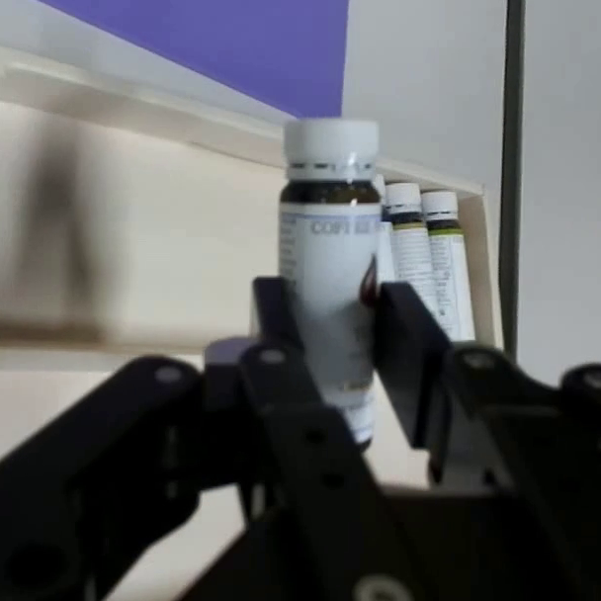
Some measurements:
Operator: Asked which side of the white cap at (332, 148) the thin divider at (84, 357) is on, which answer would be the truth, left or right?
A: right B: left
Robot: B
Operator: If I add a logo on one half, which half makes it overlap the thin divider at (84, 357), right or left?
A: left B: right
Robot: A
Operator: If you slide a sheet of paper up over the printed photo from its bottom edge, which of the bottle at (329, 285) or the white cap at (332, 148) gets hidden first?
A: the white cap B: the bottle
Robot: B
